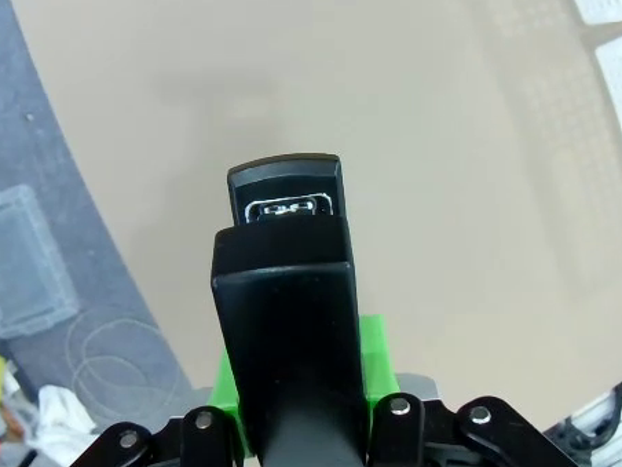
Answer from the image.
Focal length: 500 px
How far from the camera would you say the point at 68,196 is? I'd say 1242 mm.
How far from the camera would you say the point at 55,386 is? I'd say 1325 mm.
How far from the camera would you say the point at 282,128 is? I'd say 355 mm.
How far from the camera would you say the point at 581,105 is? I'd say 366 mm.
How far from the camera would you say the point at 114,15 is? I'd say 327 mm.
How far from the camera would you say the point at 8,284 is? I'd say 1265 mm.
